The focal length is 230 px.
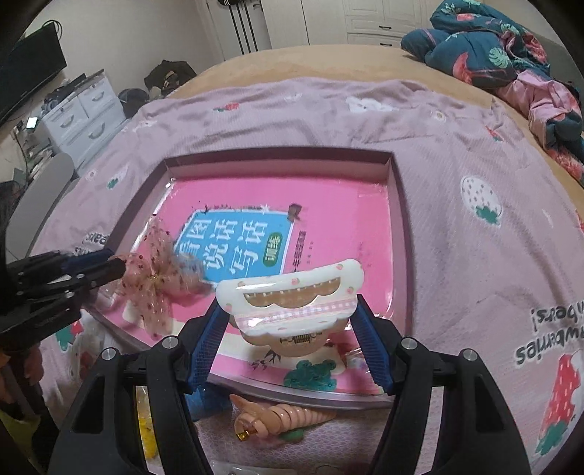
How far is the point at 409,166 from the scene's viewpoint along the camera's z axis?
233 mm

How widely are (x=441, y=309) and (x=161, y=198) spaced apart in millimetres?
349

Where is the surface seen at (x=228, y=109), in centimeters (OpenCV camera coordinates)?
(-13.0, -26.4, 39.9)

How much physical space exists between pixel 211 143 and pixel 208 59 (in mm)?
3059

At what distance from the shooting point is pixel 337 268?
0.358 feet

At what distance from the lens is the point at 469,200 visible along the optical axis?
189 mm

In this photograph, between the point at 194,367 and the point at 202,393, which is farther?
the point at 202,393

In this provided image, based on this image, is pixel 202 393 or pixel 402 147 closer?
pixel 202 393

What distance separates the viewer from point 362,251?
0.629 feet

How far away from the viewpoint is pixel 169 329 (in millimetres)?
163

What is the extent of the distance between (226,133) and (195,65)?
279.9cm

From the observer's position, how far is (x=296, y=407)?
0.103 metres

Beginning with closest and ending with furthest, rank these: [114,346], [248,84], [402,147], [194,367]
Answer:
1. [194,367]
2. [114,346]
3. [402,147]
4. [248,84]

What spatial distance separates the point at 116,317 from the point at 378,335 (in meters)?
0.253

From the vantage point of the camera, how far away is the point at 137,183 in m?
0.303

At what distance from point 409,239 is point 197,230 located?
0.675ft

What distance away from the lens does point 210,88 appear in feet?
2.052

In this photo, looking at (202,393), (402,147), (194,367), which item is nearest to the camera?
(194,367)

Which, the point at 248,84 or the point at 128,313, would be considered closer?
the point at 128,313

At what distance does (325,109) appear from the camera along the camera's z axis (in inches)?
13.15

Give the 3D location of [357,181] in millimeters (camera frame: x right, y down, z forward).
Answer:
(72, -63, 240)

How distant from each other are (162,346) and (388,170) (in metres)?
0.243

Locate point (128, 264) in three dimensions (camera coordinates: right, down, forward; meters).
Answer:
(-0.157, 0.025, 0.175)
